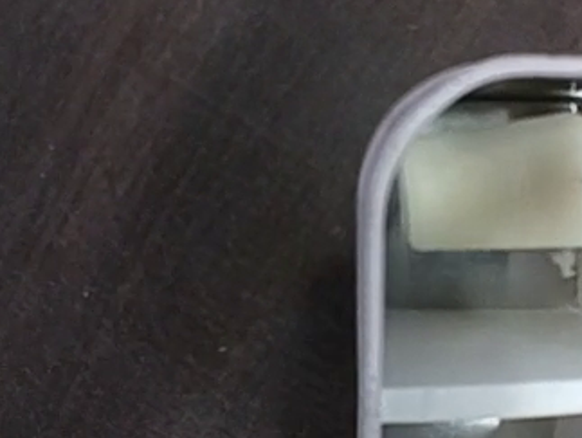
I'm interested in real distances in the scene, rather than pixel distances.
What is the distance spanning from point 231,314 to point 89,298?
44 mm

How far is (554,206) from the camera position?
9.8cm

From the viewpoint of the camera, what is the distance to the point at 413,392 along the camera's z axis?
0.251ft

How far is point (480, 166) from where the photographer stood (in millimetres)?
102

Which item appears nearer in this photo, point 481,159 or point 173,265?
point 481,159

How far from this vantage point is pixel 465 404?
0.250 ft

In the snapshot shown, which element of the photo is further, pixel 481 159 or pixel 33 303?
pixel 33 303

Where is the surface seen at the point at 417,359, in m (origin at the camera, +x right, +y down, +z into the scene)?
(0.019, 0.022, 0.090)

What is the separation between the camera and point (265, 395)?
160 mm

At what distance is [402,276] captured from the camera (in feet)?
0.425

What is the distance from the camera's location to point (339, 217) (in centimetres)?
15.6

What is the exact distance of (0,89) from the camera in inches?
6.95

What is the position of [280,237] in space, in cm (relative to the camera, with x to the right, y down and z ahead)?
(-0.3, 0.5, 15.9)

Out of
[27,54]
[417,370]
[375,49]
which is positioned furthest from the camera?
[27,54]

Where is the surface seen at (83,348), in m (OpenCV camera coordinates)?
(-0.061, 0.038, 0.170)

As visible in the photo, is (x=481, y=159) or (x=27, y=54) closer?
(x=481, y=159)

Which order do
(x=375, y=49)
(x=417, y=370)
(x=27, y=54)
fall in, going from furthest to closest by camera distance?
(x=27, y=54) > (x=375, y=49) > (x=417, y=370)

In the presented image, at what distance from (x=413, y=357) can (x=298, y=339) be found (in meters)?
0.070

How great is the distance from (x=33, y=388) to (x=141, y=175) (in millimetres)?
76

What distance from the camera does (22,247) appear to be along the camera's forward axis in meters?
0.174

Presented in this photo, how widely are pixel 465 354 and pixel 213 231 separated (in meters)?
0.087

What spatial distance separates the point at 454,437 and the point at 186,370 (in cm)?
7.4

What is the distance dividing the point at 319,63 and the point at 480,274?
7.0 centimetres
